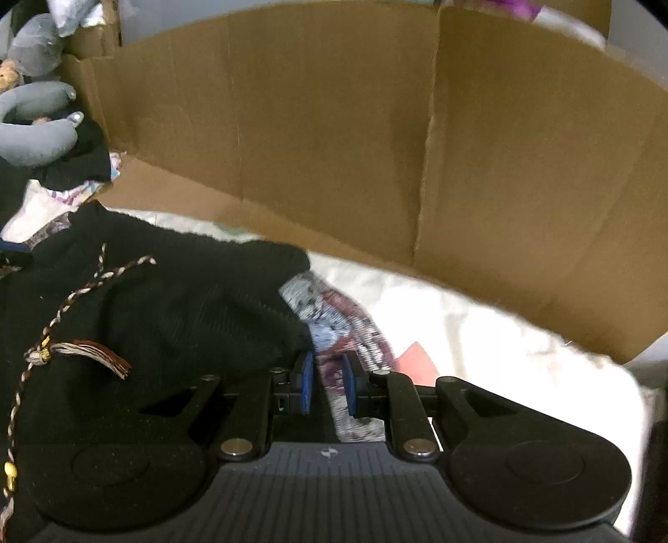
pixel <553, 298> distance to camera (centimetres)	18.8
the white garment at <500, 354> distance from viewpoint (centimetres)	18.1
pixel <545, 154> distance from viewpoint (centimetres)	12.7
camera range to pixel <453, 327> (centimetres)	19.8
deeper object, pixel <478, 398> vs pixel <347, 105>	pixel <347, 105>
